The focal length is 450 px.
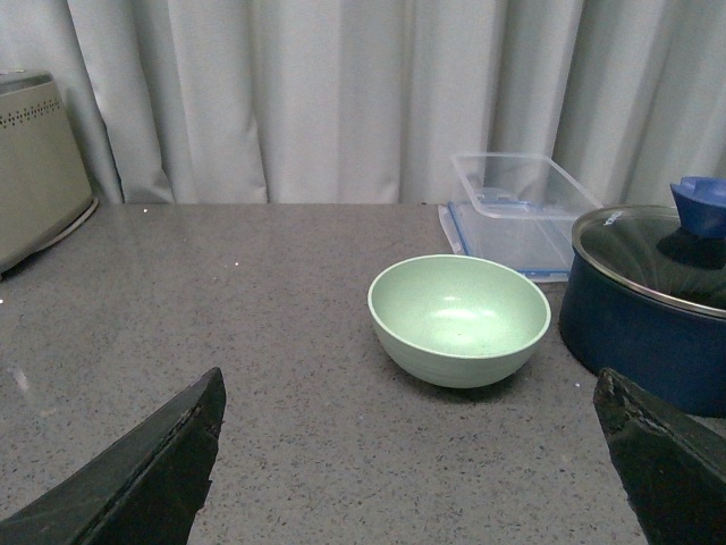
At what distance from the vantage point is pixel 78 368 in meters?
0.374

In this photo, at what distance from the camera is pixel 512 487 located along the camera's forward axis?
27.5cm

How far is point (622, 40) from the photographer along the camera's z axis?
567 millimetres

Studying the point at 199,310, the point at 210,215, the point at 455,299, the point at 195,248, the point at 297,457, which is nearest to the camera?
the point at 297,457

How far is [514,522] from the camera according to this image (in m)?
0.256

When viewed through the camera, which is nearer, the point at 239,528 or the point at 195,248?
the point at 239,528

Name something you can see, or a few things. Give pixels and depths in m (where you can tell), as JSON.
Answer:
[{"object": "clear container", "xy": [511, 199]}, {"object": "dark blue lidded pot", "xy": [652, 308], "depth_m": 0.300}, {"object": "green bowl", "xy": [459, 319], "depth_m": 0.402}]

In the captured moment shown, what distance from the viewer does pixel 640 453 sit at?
8.5 centimetres

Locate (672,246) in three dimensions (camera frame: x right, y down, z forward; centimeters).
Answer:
(23.8, -2.4, 34.6)

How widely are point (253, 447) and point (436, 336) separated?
176 millimetres

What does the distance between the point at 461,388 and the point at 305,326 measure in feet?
0.497

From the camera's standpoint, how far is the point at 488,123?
0.624m

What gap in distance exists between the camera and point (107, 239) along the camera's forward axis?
591 mm

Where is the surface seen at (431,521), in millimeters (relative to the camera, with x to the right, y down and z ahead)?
(39, 139, 256)

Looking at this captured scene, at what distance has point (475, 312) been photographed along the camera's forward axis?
1.313ft

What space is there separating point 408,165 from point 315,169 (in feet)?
0.445

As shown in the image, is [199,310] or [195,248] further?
[195,248]

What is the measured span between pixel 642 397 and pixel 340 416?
10.22 inches
